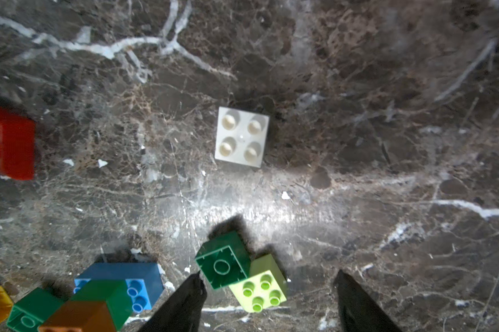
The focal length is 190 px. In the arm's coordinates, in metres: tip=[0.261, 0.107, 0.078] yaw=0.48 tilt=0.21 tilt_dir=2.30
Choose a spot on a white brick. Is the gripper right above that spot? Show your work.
White brick: pixel (242, 136)
Where the gripper would land: (273, 215)
Gap right in the picture ≈ -0.020 m
Gap up in the picture ≈ 0.062 m
Picture right, in the arm's axes = (cos(yaw), sin(yaw)) = (cos(0.48), sin(0.48)) = (0.887, 0.462)
Picture up, in the arm's axes = (-sin(yaw), cos(yaw)) = (-0.462, 0.887)
Move = gap right * picture right + gap up * picture up = -0.020 * (0.887, 0.462) + 0.062 * (-0.462, 0.887) = (-0.046, 0.046) m
New position = tip + move = (0.261, 0.107) + (-0.046, 0.046) = (0.215, 0.153) m
Distance to move = sqrt((-0.046)^2 + 0.046^2) = 0.065 m
Lined up (within 0.02 m)? 0.065 >= 0.02, so no
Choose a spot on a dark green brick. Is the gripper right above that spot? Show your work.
Dark green brick: pixel (223, 264)
Where the gripper would land: (273, 215)
Gap right in the picture ≈ -0.039 m
Gap up in the picture ≈ -0.034 m
Picture right, in the arm's axes = (cos(yaw), sin(yaw)) = (cos(0.48), sin(0.48)) = (0.887, 0.462)
Picture up, in the arm's axes = (-sin(yaw), cos(yaw)) = (-0.462, 0.887)
Move = gap right * picture right + gap up * picture up = -0.039 * (0.887, 0.462) + (-0.034) * (-0.462, 0.887) = (-0.019, -0.048) m
New position = tip + move = (0.261, 0.107) + (-0.019, -0.048) = (0.242, 0.059) m
Distance to move = sqrt((-0.019)^2 + (-0.048)^2) = 0.052 m
Lined up (within 0.02 m)? 0.052 >= 0.02, so no
